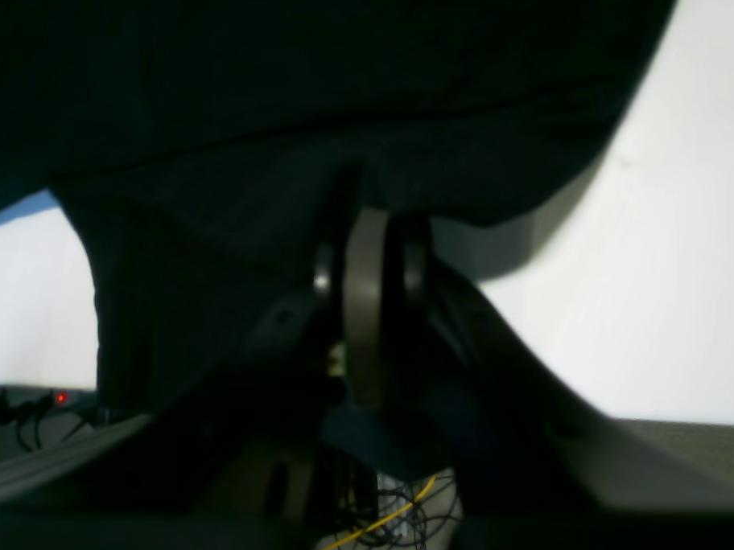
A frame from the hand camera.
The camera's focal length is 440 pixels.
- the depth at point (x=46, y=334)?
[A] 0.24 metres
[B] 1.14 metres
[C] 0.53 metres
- [A] 0.24 metres
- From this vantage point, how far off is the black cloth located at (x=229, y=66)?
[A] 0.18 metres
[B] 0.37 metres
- [A] 0.18 metres
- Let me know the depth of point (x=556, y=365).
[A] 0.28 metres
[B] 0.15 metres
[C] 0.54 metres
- [B] 0.15 metres
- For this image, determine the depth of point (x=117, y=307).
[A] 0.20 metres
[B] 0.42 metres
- [A] 0.20 metres
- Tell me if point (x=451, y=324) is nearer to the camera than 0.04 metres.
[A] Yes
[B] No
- [B] No
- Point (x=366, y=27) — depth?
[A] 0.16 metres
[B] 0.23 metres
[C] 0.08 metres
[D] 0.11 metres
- [A] 0.16 metres
